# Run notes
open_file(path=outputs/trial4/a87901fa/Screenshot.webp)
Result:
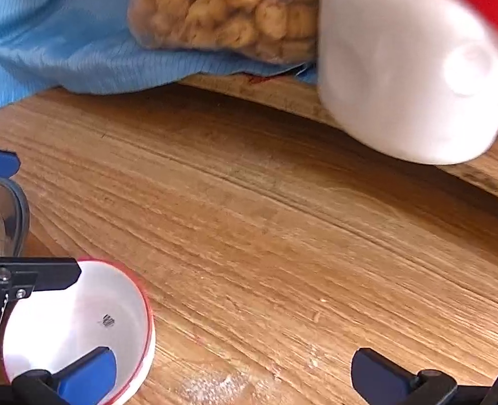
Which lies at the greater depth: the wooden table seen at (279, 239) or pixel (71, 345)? the wooden table seen at (279, 239)
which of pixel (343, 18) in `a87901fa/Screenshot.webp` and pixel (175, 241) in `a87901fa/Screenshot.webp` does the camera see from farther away pixel (175, 241) in `a87901fa/Screenshot.webp`
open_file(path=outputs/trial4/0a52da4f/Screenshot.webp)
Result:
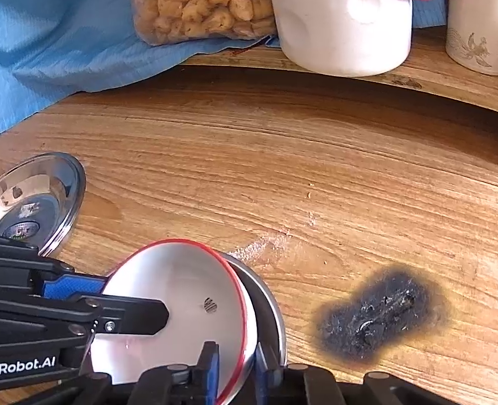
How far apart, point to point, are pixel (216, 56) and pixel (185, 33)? 46mm
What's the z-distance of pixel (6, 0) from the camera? 400mm
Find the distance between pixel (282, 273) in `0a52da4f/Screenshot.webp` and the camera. 253mm
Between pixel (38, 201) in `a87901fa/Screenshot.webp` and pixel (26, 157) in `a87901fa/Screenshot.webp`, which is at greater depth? pixel (26, 157) in `a87901fa/Screenshot.webp`
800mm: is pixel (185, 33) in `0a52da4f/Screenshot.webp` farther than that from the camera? nope
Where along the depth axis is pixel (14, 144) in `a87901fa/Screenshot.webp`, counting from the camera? 344mm
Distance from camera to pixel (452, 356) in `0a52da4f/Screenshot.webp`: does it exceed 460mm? nope
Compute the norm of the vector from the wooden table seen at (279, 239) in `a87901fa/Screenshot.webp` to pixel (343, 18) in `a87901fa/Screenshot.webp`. 144mm
